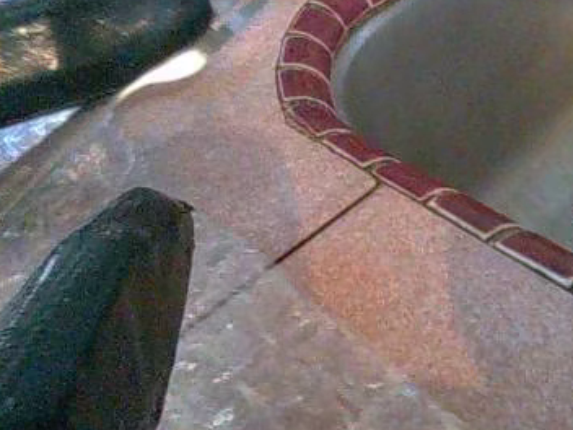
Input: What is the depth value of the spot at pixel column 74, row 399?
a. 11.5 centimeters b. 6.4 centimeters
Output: b
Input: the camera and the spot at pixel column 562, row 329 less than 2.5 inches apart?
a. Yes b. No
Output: b
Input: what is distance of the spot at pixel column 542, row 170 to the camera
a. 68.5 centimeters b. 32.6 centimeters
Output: b
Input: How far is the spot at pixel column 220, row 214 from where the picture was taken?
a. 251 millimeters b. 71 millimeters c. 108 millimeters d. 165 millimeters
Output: d
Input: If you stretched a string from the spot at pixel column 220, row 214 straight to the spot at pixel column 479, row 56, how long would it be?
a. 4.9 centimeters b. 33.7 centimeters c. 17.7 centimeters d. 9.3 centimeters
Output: c
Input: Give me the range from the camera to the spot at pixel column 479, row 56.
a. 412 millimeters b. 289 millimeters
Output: b
